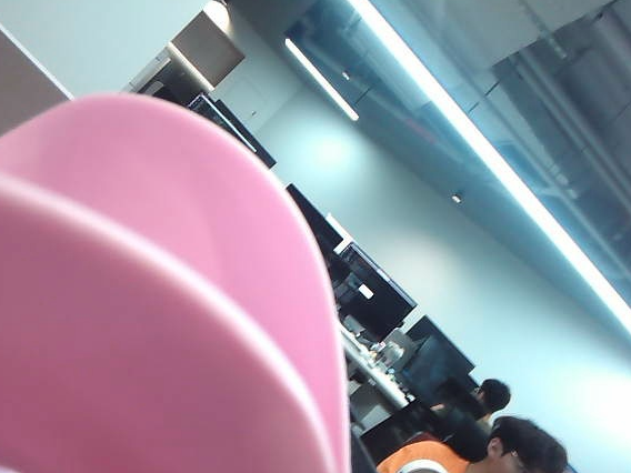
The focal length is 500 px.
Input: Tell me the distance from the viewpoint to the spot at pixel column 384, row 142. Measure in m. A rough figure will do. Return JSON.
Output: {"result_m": 5.1}
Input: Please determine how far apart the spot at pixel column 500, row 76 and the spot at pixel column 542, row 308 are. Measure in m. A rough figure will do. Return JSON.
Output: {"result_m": 2.2}
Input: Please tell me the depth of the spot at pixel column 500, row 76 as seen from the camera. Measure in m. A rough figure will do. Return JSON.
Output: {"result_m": 3.7}
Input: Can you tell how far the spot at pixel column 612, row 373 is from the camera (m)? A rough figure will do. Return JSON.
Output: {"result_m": 4.4}
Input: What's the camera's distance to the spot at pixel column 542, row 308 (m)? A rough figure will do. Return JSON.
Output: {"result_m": 4.6}
